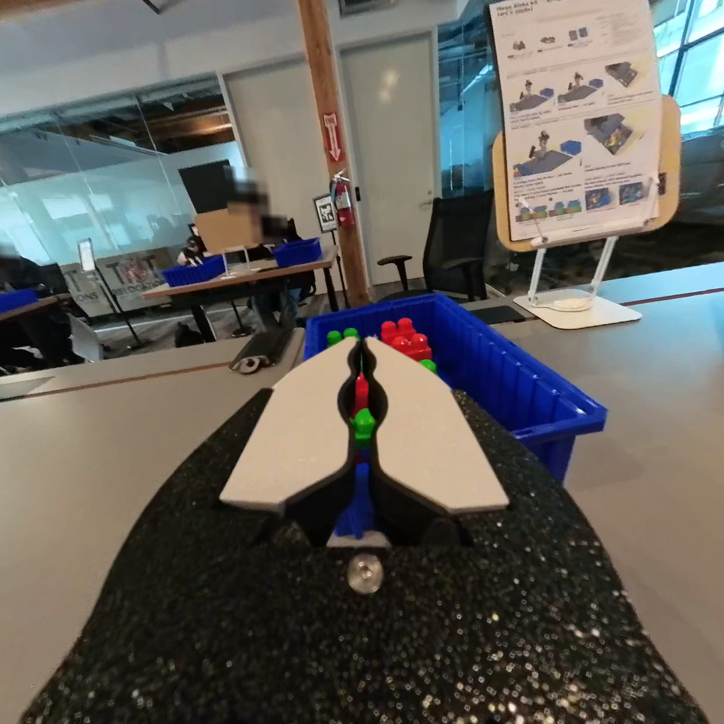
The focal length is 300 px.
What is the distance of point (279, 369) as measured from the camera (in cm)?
64.6

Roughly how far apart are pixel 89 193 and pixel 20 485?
4711 millimetres

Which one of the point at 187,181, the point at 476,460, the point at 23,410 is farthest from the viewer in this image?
the point at 187,181

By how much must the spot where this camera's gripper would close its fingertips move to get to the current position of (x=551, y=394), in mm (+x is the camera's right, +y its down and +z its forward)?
(190, 41, 160)

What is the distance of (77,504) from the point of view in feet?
1.292

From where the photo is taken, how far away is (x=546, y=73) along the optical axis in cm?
56.3

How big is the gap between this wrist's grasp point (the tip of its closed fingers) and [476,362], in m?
0.360

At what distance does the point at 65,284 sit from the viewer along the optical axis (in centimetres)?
299.5

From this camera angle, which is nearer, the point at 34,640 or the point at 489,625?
the point at 489,625

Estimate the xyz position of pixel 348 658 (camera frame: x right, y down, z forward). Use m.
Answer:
(-0.002, 0.040, 0.041)

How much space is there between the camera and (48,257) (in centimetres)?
391.4

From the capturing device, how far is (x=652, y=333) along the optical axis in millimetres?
541

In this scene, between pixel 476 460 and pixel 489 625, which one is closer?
pixel 489 625

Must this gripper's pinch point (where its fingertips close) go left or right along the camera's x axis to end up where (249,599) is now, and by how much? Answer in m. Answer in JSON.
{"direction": "left", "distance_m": 0.018}

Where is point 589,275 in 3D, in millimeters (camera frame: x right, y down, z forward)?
(2316, -879, 3097)

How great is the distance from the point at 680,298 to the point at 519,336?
0.376m

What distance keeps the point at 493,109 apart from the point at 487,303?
3807 mm

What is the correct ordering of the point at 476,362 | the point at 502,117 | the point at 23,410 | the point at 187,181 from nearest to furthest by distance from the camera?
the point at 476,362
the point at 502,117
the point at 23,410
the point at 187,181

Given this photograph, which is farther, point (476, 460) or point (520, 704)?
point (476, 460)

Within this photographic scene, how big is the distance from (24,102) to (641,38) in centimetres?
517.1

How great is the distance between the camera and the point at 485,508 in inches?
2.50

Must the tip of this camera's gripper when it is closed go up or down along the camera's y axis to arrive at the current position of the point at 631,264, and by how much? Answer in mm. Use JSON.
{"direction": "up", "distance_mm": 985}

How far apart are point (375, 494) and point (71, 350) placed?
373.8cm

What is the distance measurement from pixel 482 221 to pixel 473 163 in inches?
101.51

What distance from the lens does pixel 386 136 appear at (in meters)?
3.381

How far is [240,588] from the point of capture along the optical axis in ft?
0.156

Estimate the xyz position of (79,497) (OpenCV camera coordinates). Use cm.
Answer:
(-37.7, 18.0, 40.5)
